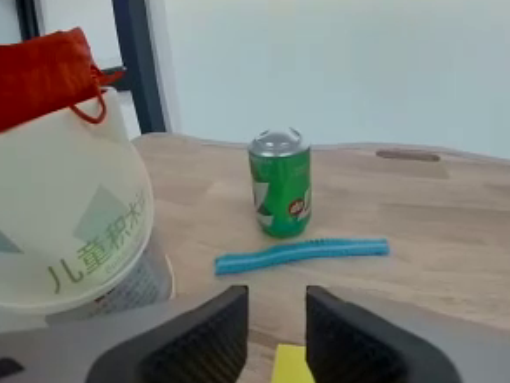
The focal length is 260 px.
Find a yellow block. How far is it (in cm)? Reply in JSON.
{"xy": [288, 375], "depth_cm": 13.5}
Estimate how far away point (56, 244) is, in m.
0.113
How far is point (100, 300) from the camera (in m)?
0.136
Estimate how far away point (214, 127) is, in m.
1.041
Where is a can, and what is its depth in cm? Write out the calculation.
Pixel: (281, 183)
Edges: (251, 183), (310, 183)
Span in the image = 310 - 251 = 59 px
Actual span: about 6.1 cm
Depth = focal length * actual span / span in the image = 260 * 6.1 / 59 = 26.9 cm
